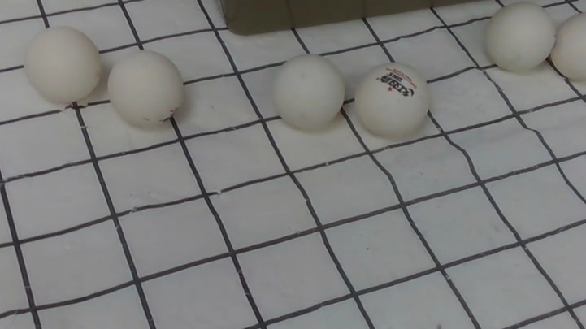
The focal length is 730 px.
Quick check: the plain ball at pixel [62, 55] wider than 6 centimetres? Return a boolean.
false
